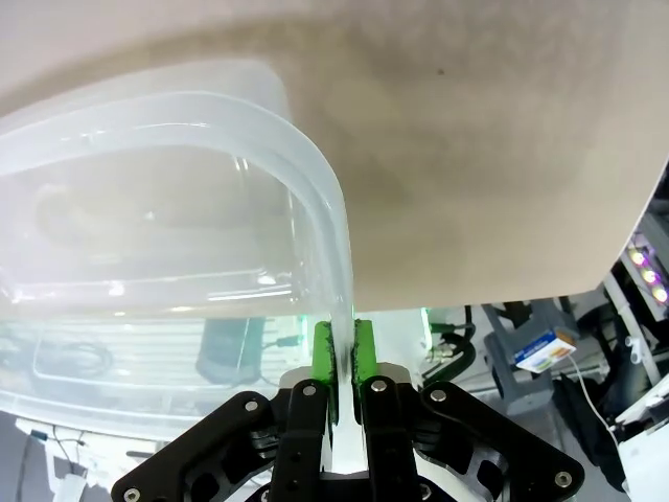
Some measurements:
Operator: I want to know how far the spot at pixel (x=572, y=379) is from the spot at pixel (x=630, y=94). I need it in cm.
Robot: approx 222 cm
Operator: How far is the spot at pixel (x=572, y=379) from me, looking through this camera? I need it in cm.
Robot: Looks like 183 cm.
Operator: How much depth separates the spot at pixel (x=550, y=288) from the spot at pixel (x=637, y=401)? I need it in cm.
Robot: Approximately 72 cm.
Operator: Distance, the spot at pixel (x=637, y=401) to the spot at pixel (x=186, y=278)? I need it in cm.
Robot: 151 cm
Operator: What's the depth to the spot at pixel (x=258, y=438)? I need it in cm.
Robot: Depth: 10 cm.
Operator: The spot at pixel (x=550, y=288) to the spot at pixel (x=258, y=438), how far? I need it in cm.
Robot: Around 26 cm, point to point.
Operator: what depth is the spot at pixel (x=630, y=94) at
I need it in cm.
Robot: I'd say 15 cm.
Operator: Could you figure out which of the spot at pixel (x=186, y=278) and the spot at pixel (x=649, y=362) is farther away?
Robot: The spot at pixel (x=649, y=362) lies farther out.
